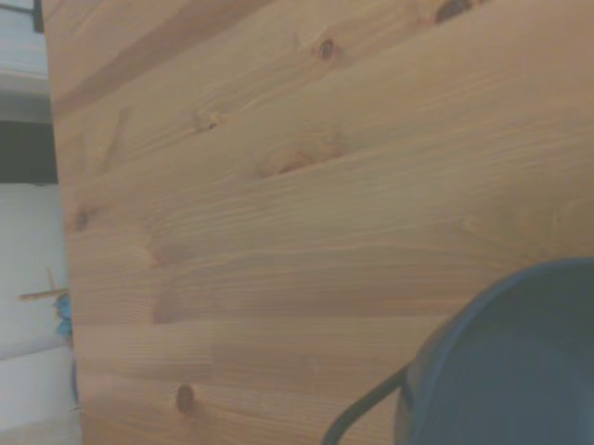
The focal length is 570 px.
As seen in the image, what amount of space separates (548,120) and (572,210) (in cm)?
4.0

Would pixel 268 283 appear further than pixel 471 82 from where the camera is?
Yes

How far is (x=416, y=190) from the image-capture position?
0.297 metres

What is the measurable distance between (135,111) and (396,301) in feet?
0.961

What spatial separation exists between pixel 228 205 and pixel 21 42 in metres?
1.487

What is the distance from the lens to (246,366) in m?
0.401

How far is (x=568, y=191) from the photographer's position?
245 mm

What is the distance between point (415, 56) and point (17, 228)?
2.030 metres

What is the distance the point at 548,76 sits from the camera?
247 millimetres

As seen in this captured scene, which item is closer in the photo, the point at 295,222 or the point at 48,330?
the point at 295,222

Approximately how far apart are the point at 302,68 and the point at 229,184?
0.330 feet

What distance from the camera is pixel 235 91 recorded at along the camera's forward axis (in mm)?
393

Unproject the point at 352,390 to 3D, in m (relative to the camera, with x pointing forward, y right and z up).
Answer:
(0.336, 0.033, -0.097)

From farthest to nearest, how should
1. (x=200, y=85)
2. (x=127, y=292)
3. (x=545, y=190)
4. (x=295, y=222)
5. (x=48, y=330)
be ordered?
(x=48, y=330), (x=127, y=292), (x=200, y=85), (x=295, y=222), (x=545, y=190)

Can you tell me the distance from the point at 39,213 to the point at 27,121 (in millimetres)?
475

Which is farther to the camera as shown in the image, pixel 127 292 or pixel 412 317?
pixel 127 292

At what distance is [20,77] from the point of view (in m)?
1.620

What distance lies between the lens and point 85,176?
0.555 metres

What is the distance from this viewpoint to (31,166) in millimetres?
1782

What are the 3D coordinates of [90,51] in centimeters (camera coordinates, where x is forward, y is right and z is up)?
(53.5, -19.0, 16.2)

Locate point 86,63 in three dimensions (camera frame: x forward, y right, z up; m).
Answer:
(0.541, -0.196, 0.153)

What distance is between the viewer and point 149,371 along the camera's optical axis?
489mm

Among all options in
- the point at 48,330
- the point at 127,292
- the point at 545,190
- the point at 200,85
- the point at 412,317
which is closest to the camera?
the point at 545,190
